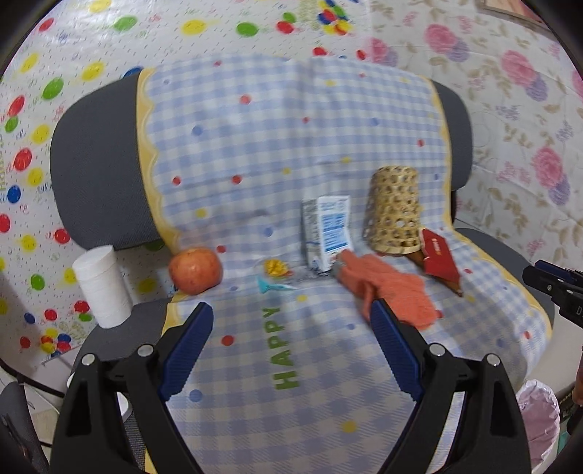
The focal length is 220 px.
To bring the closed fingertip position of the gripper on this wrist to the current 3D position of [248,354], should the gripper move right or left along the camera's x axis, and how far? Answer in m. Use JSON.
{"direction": "left", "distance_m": 0.046}

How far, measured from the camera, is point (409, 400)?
0.148m

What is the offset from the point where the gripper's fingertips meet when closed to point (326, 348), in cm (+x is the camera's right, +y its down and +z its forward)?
(3.7, 7.3, 8.5)

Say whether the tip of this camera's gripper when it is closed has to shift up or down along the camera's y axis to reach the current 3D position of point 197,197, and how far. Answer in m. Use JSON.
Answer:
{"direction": "up", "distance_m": 0.101}

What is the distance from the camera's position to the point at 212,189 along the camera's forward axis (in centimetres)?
28.9

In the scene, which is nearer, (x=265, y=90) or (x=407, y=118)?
(x=265, y=90)

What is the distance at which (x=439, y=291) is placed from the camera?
0.273 meters

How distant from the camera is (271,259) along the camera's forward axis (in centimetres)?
37.2

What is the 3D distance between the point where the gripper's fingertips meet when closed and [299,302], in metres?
0.152

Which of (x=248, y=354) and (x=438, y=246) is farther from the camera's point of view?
(x=438, y=246)

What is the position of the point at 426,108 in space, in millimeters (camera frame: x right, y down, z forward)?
(287, -290, 343)

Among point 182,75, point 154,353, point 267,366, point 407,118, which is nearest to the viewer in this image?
point 154,353

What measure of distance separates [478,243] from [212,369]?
1.783ft

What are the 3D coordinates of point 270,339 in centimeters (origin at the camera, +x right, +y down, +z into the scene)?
(-2.3, 10.5, 23.6)

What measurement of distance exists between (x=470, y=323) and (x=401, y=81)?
17.77 inches

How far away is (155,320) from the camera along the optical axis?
0.266 m

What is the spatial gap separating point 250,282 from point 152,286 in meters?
0.311

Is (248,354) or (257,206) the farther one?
(257,206)

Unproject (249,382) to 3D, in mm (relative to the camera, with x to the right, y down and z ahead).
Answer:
(-42, 137, 192)

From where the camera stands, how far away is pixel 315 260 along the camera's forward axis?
337mm

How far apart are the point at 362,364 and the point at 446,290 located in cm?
18.9

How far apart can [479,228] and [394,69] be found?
51.9 cm

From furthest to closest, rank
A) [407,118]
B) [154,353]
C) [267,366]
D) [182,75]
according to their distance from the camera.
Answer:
[407,118] > [182,75] > [267,366] > [154,353]

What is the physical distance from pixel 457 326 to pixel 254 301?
0.273m

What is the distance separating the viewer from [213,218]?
313 mm

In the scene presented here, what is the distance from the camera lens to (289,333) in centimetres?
24.0

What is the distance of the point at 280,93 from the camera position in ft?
0.876
